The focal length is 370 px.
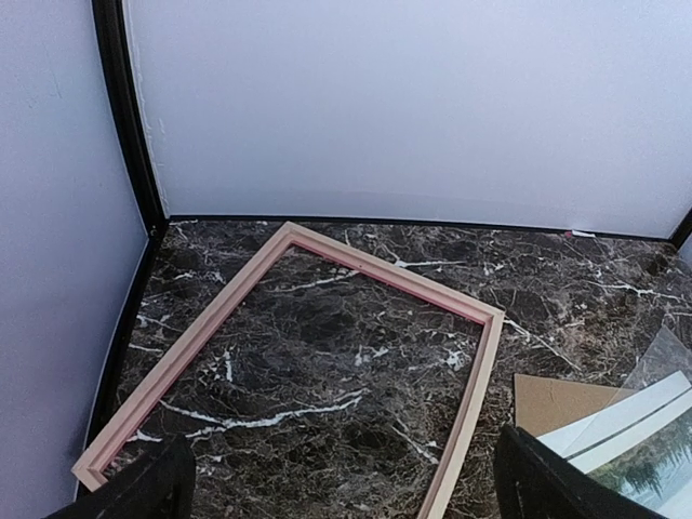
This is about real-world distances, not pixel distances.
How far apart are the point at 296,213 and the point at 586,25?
0.546m

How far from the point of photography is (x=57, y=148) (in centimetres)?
31.1

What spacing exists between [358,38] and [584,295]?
20.27 inches

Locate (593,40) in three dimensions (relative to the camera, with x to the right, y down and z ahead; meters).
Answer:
(0.376, -0.324, 0.387)

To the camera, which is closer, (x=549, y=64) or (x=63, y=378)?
(x=63, y=378)

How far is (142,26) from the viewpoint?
0.364 m

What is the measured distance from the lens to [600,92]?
0.446 metres

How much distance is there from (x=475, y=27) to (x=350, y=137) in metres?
0.235

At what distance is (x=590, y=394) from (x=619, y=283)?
0.265 metres

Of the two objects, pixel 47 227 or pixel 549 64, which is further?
pixel 549 64

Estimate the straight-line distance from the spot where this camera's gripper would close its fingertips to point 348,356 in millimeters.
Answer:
330

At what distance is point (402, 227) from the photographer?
582mm

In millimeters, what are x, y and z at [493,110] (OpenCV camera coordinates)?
(229, -219, 480)

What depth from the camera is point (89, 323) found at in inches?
14.91

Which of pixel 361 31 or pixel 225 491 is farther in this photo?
pixel 361 31

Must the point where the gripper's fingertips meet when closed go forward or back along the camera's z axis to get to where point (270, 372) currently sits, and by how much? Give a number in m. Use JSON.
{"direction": "forward", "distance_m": 0.303}

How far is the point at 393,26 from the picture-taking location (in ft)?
1.297

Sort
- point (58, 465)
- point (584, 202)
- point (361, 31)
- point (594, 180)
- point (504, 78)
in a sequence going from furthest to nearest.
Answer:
point (584, 202)
point (594, 180)
point (504, 78)
point (361, 31)
point (58, 465)

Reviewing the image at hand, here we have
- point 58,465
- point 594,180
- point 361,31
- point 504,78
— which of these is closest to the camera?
point 58,465

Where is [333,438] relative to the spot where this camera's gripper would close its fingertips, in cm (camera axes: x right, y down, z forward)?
(-0.6, 12.6, 25.6)

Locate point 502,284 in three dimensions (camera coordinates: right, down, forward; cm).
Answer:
(24.5, 3.5, 51.3)

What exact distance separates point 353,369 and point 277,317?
11.3 cm

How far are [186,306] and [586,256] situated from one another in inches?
26.34

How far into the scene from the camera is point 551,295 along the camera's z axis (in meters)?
0.507

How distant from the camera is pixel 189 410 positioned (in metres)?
0.353

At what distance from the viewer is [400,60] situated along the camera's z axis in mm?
429

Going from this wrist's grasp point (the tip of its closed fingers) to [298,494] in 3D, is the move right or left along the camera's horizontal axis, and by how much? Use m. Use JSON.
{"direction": "left", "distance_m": 0.039}
